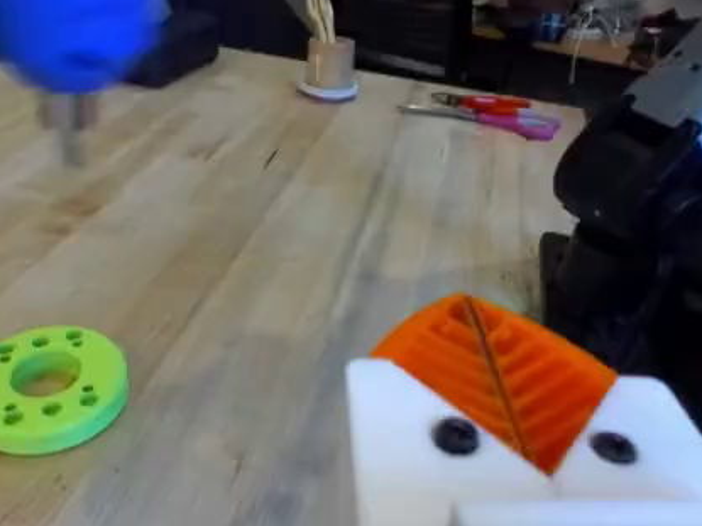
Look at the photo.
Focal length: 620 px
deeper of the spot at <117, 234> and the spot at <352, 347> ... the spot at <117, 234>
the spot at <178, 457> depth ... 13 inches
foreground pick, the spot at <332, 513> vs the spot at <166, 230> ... the spot at <332, 513>
